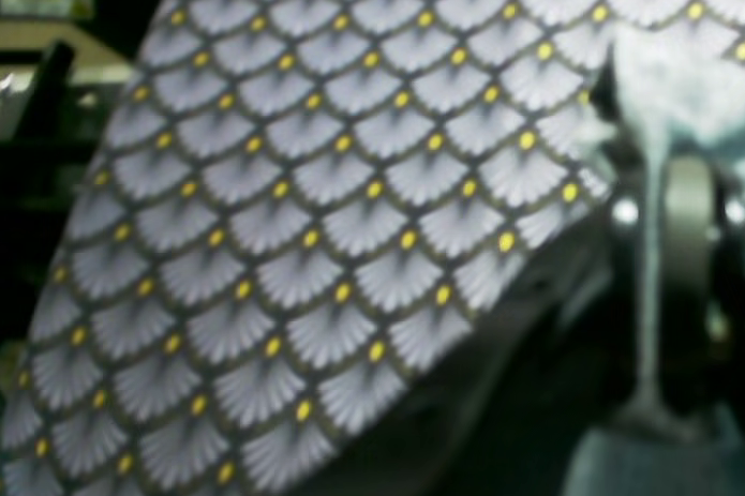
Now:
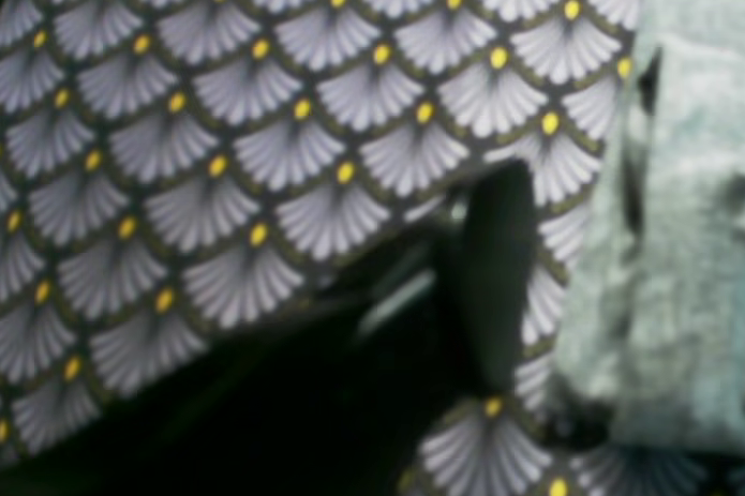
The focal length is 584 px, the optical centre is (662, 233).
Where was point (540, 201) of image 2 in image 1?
hidden
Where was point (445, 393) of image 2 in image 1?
on the gripper
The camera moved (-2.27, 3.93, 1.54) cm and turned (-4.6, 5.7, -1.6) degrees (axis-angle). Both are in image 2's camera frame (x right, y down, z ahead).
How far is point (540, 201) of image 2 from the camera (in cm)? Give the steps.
Match in image 1: hidden, so can't triangulate
Depth by eye ≈ 16.5 cm
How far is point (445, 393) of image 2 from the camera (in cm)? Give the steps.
Match in image 1: it moves with the camera, so can't triangulate
Depth by eye ≈ 8.9 cm
